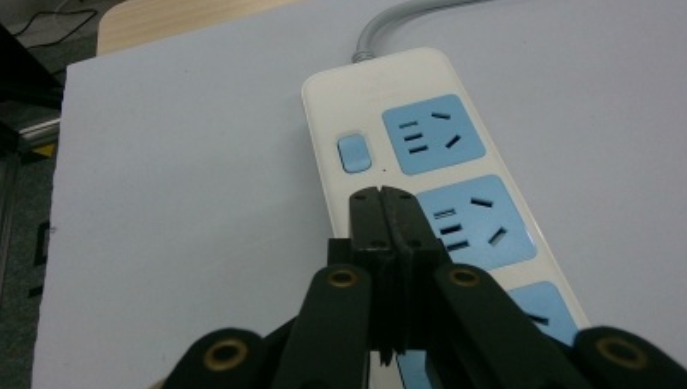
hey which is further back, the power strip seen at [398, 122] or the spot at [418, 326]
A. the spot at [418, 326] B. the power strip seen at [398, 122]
B
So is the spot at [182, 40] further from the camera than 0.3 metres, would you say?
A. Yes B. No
B
